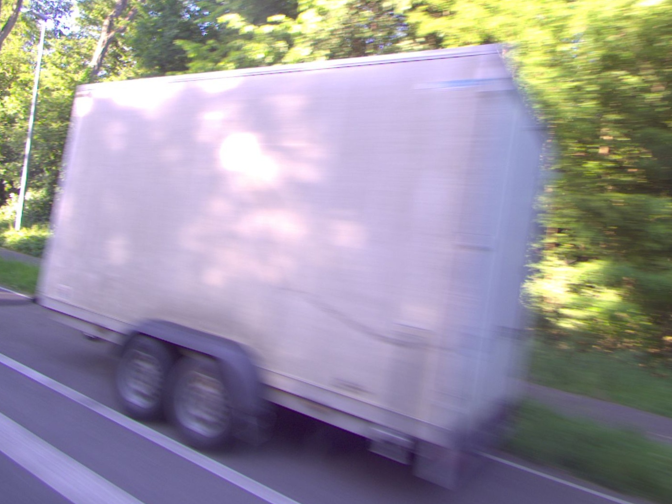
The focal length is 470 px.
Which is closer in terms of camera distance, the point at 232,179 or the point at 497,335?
the point at 497,335

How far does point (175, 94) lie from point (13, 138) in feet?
79.8

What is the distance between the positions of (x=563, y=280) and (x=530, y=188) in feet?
26.0

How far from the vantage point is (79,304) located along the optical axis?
4.79 meters

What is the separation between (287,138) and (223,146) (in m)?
0.70

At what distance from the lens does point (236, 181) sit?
3844 millimetres

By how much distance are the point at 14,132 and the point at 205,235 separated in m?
24.8

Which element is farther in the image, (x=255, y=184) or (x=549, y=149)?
(x=549, y=149)

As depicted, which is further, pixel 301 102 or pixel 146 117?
pixel 146 117

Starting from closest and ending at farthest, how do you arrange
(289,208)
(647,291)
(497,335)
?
(497,335)
(289,208)
(647,291)

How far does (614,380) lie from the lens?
747 centimetres

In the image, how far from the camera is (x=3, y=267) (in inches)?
447

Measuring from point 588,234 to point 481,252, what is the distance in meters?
6.67

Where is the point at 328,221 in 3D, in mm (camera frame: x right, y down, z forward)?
(-51, -205, 3305)

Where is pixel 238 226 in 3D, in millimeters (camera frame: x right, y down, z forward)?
(-763, -197, 3767)

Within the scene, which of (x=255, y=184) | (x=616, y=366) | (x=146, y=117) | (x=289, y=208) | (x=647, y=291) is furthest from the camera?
(x=647, y=291)

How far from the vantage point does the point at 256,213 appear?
3668 millimetres

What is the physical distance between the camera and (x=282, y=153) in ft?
11.9

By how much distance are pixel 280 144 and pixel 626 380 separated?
6.71 metres

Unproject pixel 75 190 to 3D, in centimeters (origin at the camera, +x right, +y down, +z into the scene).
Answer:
(-268, -61, 507)

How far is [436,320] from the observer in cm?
277

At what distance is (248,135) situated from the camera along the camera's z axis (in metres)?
3.84

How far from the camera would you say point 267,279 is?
353 cm
